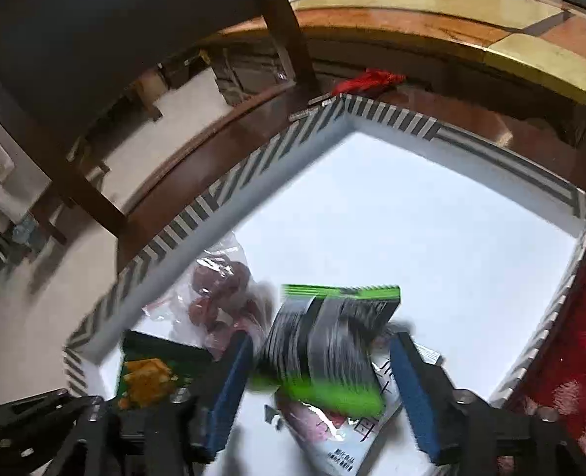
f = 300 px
> How much distance lies between the white tray seen at x=447, y=221 and the white pouch seen at x=349, y=442, point to point, in metres? Number only.
0.14
> How far does the white tray seen at x=447, y=221 lie from the point of view of this shot, in metres? Number only.
0.18
> Okay, pixel x=184, y=163 versus pixel x=290, y=473: which one's closer to the camera?
pixel x=290, y=473
> Is pixel x=143, y=344 nearer to the camera than the white pouch seen at x=349, y=442, or the other way round?
white pouch seen at x=349, y=442
> closest to cam between pixel x=430, y=249 and the black-and-green striped packet seen at x=329, y=339?
black-and-green striped packet seen at x=329, y=339
> Distance of pixel x=489, y=33 from the lens, in metres? Number only.
0.32
> What is the distance between the camera and pixel x=431, y=36, in metres? Number only.
0.35
